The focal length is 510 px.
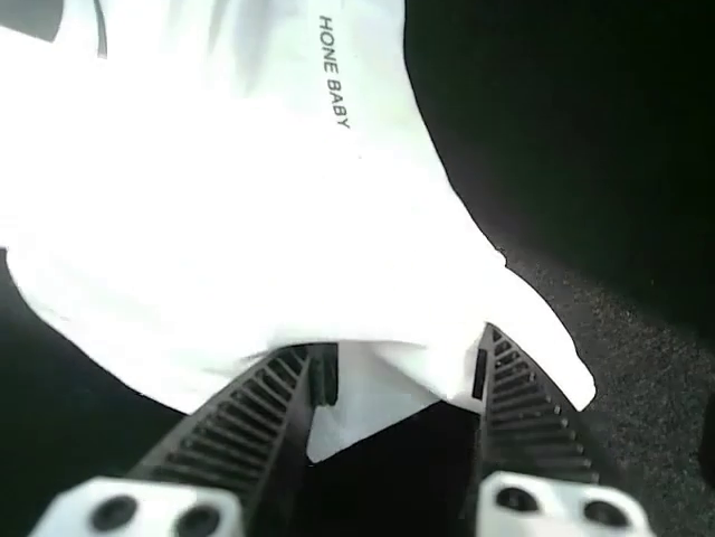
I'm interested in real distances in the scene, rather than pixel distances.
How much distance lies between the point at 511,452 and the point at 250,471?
4.5 cm

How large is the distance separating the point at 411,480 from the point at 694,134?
13.7 centimetres

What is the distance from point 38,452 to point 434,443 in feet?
0.452

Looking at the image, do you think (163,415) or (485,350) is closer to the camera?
(485,350)

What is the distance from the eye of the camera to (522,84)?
0.475 ft

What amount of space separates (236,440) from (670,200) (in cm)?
13.8

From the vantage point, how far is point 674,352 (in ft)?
0.525

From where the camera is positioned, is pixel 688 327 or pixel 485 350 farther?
pixel 688 327

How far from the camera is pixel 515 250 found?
0.508ft

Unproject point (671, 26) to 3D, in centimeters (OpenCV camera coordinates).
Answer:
(8.8, -6.5, 14.0)

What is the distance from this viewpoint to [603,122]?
0.146m

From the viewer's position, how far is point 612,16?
14.0cm

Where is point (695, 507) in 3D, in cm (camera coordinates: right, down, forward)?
(11.9, 8.5, 17.4)

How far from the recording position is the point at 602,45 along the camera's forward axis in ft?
0.465

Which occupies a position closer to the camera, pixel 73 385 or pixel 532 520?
pixel 532 520

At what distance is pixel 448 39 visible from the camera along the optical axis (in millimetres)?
143

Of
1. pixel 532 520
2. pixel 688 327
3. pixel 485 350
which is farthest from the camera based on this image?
pixel 688 327

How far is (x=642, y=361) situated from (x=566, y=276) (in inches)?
1.49

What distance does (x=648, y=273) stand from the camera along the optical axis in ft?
0.508

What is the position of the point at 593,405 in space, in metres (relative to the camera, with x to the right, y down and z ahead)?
(0.079, 0.047, 0.166)

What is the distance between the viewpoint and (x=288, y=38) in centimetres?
13.4

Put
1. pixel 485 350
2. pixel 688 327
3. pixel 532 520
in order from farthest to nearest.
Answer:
pixel 688 327 > pixel 485 350 > pixel 532 520

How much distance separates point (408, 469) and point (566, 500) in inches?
4.05
